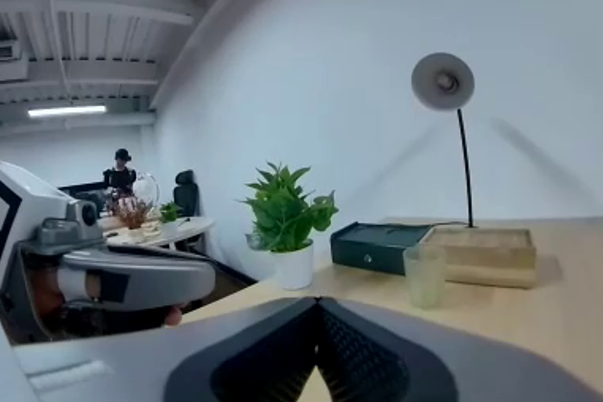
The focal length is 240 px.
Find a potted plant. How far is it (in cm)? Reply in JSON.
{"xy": [284, 214], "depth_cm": 48.3}
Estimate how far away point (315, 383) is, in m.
0.25
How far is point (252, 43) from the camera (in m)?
1.48
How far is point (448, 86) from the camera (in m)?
0.51
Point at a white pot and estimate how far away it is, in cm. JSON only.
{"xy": [295, 266], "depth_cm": 48.6}
